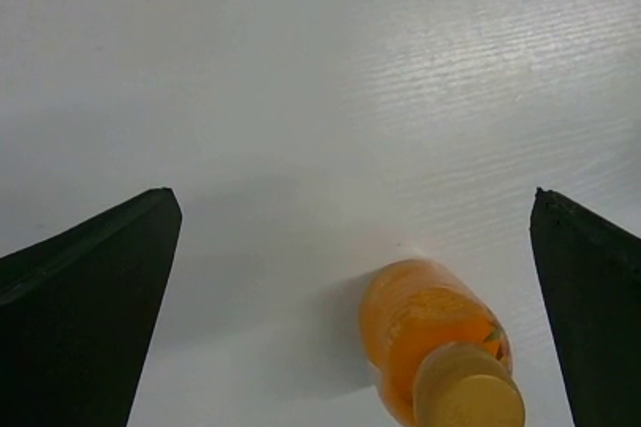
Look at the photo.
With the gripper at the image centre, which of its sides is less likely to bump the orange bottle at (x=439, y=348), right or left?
left
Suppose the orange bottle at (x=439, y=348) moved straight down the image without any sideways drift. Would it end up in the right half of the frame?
yes
